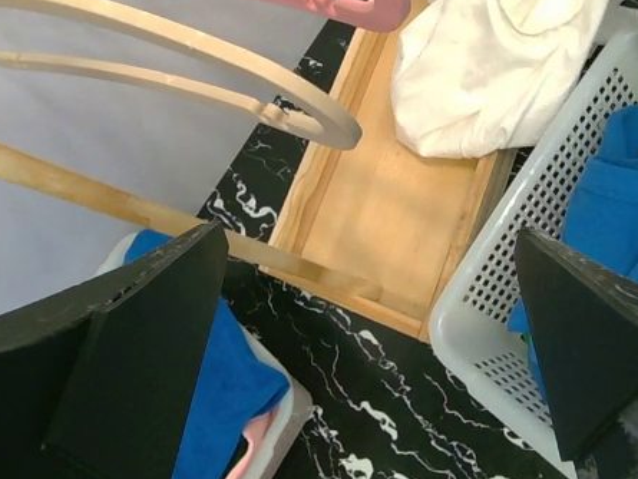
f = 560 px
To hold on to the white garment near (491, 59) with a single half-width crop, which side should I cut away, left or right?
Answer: left
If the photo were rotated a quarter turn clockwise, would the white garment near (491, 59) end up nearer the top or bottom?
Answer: bottom
